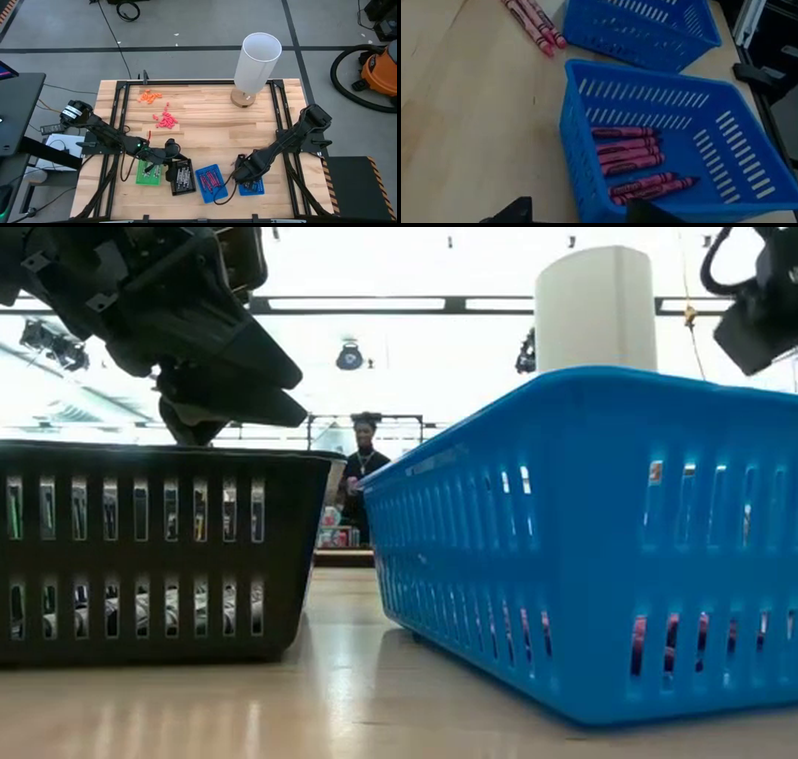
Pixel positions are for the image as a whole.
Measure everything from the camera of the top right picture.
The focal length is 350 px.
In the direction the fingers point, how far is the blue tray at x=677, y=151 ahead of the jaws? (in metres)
0.186 metres
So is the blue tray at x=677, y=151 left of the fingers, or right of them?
Right
